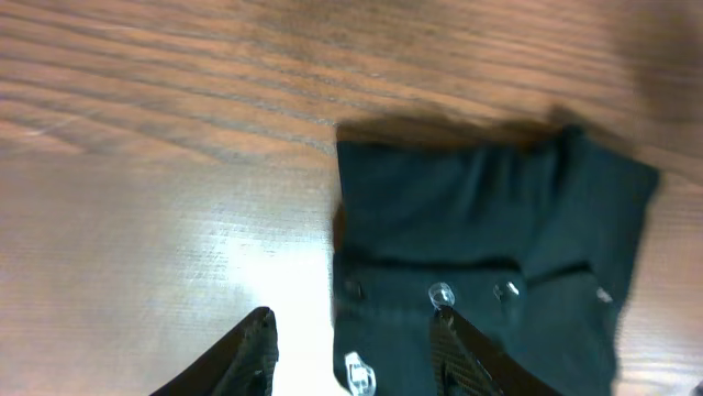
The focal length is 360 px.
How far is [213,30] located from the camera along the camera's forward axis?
0.638 ft

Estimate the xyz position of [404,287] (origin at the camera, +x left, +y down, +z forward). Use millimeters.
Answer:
(-26, 46, 186)

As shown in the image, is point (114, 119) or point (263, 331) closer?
point (263, 331)

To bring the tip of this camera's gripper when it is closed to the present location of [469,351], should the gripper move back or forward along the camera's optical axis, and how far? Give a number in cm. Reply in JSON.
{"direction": "back", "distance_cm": 2.7}

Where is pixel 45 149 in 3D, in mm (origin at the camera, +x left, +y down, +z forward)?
(171, -27, 195)

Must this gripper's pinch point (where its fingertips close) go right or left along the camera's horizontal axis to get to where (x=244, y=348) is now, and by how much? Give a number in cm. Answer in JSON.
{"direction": "left", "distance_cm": 2.1}

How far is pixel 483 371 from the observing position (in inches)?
2.42

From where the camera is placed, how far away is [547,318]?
20.4cm

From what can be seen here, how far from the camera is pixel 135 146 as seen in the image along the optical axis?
203mm

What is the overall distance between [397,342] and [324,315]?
7.2 cm

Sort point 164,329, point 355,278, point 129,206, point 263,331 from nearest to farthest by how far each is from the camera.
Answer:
1. point 263,331
2. point 355,278
3. point 129,206
4. point 164,329

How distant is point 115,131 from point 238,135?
0.067 meters

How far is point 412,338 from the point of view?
0.190 meters

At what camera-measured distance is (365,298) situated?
0.187m

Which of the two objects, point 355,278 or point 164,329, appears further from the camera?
point 164,329

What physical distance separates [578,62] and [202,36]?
23.3cm

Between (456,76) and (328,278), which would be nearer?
(456,76)

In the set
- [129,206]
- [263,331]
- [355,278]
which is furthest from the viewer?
[129,206]

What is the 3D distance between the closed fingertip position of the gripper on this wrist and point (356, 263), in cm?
9.5

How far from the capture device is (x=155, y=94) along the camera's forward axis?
7.77 inches

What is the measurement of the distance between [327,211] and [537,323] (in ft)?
0.460

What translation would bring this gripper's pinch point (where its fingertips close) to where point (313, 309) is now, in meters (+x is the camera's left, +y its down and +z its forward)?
(0.028, 0.043, 0.150)

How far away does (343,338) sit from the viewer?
0.195m

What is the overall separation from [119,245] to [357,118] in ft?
0.538

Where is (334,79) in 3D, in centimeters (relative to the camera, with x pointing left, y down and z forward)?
(1.2, -7.0, 21.0)

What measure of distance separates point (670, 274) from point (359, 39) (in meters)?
0.308

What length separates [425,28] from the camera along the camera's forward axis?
21.1cm
